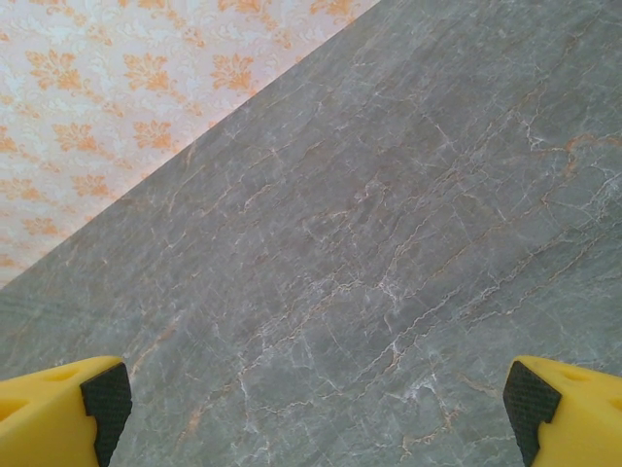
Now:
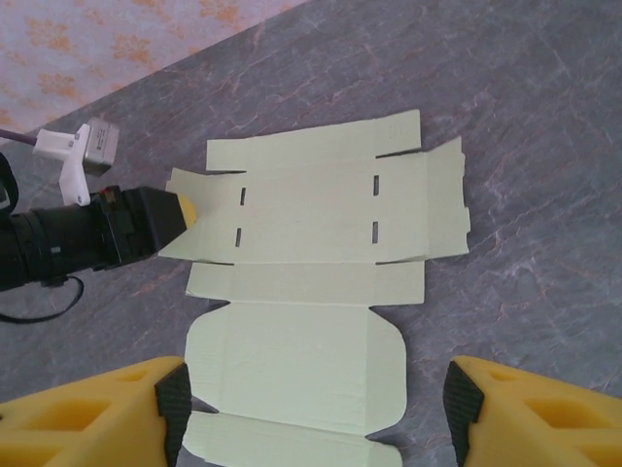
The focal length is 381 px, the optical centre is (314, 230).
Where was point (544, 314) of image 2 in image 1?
[451, 451]
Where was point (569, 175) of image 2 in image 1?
[464, 265]
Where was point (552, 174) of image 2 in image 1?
[446, 265]
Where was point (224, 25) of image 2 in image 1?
[162, 151]
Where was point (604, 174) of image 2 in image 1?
[502, 259]
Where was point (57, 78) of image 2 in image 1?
[37, 221]
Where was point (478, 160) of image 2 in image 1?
[372, 256]
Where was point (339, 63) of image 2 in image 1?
[250, 170]
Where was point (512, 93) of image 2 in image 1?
[401, 177]
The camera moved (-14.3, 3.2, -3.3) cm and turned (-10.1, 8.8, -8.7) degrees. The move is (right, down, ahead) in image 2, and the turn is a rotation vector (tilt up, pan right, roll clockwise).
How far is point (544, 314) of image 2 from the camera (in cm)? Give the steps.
Same point in image 1: (451, 451)
Lens distortion: small
Without the rotation = (451, 451) rotated by (10.1, -8.8, 8.7) degrees = (354, 375)
Parallax in x = 354 - 544 = -190 px
Pixels from centre = 354 - 314 = 40 px
Depth = (focal length · move right - pixels from centre · move ahead) / parallax = (381 · (-14.3) - 40 · (-3.3)) / (-190) = (-5448.3 - (-132)) / (-190) = -5316.3 / (-190) = 28.0 cm
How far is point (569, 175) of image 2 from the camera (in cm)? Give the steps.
Same point in image 1: (464, 265)
Lens distortion: small
Without the rotation = (464, 265) rotated by (10.1, -8.8, 8.7) degrees = (398, 215)
Parallax in x = 398 - 569 = -171 px
Pixels from centre = 398 - 314 = 84 px
Depth = (focal length · move right - pixels from centre · move ahead) / parallax = (381 · (-14.3) - 84 · (-3.3)) / (-171) = (-5448.3 - (-277.2)) / (-171) = -5171.1 / (-171) = 30.2 cm
